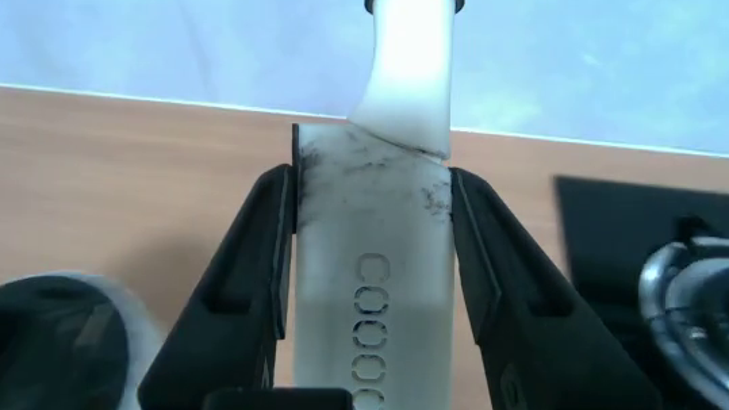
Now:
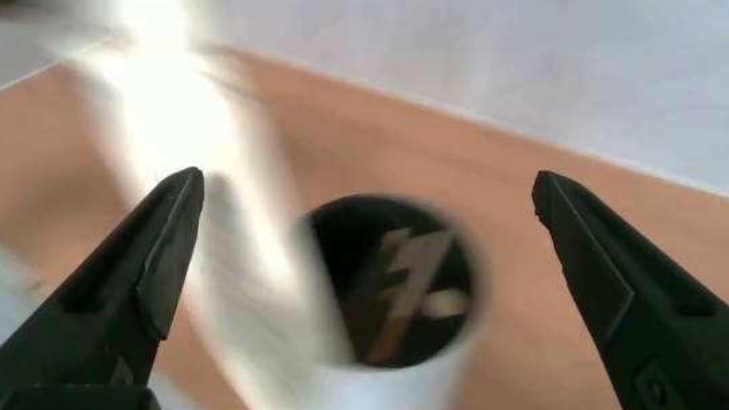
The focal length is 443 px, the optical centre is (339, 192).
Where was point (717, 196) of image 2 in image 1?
[492, 146]
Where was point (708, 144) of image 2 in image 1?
[468, 101]
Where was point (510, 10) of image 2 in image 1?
out of view
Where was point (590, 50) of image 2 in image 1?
[339, 29]
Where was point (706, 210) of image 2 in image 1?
[484, 162]
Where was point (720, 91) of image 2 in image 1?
[460, 51]
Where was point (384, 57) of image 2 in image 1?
[148, 68]
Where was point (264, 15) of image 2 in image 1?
out of view
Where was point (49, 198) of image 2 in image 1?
out of view
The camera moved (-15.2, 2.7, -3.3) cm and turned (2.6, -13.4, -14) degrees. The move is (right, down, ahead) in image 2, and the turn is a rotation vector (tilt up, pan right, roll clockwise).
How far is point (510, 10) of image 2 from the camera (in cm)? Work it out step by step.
In image 1: out of view, so can't triangulate
Depth ≈ 58.5 cm
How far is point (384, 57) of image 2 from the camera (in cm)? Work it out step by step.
In image 1: (148, 68)
Lens distortion: small
Without the rotation = (148, 68) rotated by (-2.6, 13.4, 14) degrees = (292, 69)
Parallax in x = 292 − 384 = -92 px
Pixels from centre = 292 − 339 = -47 px
Depth = (focal length × move right − pixels from centre × move ahead) ÷ parallax = (443 × (-15.2) − (-47) × (-3.3)) ÷ (-92) = (-6733.6 − 155.1) ÷ (-92) = -6888.7 ÷ (-92) = 74.9 cm
